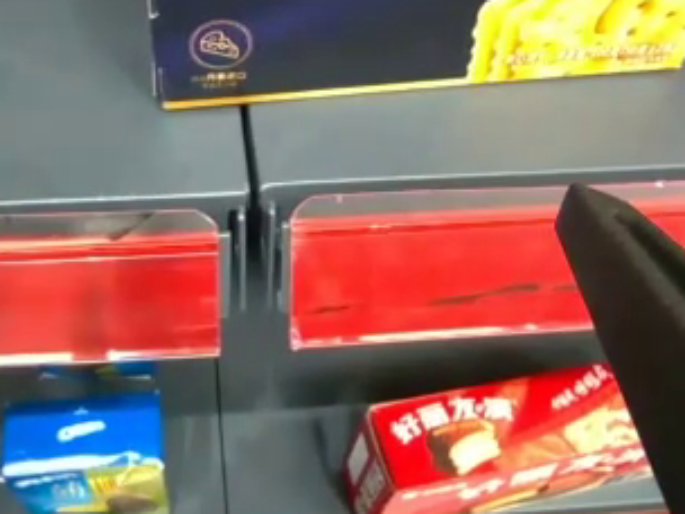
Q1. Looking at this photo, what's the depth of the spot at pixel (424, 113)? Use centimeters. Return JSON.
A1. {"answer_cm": 22.0}

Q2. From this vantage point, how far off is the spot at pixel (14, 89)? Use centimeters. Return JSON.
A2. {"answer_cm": 20.6}

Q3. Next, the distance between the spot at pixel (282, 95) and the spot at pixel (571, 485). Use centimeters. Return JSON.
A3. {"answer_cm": 43.6}

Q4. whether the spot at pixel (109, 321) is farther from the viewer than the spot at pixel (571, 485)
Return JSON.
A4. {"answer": false}

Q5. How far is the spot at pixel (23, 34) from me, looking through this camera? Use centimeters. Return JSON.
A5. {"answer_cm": 21.7}

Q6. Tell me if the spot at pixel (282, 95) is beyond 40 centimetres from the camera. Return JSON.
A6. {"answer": false}

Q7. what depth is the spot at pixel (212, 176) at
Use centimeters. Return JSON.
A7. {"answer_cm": 19.9}

